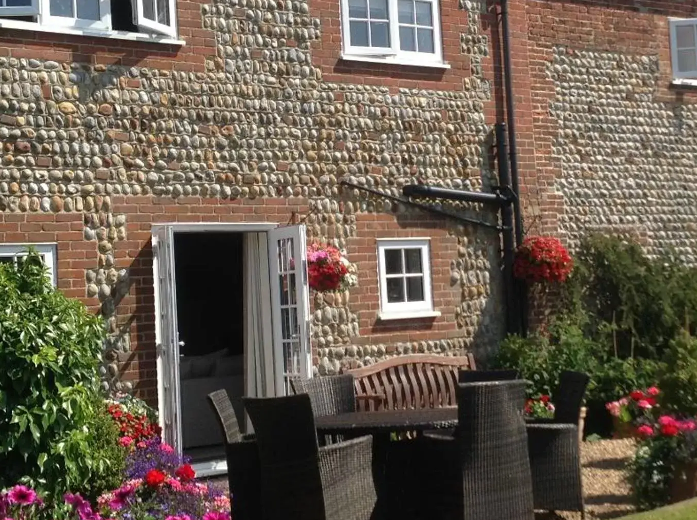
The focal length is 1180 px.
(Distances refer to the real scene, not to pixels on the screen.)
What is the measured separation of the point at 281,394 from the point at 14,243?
3.22 meters

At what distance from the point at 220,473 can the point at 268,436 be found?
4276 millimetres

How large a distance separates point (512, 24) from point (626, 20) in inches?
84.1

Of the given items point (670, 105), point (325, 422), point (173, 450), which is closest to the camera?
point (325, 422)

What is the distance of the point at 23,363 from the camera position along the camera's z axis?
277 inches

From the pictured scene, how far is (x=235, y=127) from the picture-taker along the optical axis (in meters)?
12.4

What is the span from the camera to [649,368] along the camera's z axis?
1324cm

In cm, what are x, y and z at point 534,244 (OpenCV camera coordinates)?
(220, -18, 1391)

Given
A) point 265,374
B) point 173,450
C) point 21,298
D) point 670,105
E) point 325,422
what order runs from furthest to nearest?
point 670,105
point 265,374
point 173,450
point 325,422
point 21,298

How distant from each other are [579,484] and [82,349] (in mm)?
3803

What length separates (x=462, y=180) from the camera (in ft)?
45.8

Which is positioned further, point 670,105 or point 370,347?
point 670,105

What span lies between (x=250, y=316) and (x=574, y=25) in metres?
5.96

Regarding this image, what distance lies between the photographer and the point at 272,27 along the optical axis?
41.9 feet

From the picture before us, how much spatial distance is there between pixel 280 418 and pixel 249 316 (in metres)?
4.95

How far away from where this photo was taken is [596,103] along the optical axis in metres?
15.3

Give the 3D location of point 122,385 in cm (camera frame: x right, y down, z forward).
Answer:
(-214, 119, 1142)

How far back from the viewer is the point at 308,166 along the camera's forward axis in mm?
12838

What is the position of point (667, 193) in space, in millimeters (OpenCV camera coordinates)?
(4338, -898, 15849)

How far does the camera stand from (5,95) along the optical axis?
439 inches

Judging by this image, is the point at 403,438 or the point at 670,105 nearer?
the point at 403,438

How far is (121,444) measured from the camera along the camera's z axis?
9.28 metres

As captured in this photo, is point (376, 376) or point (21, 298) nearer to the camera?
point (21, 298)
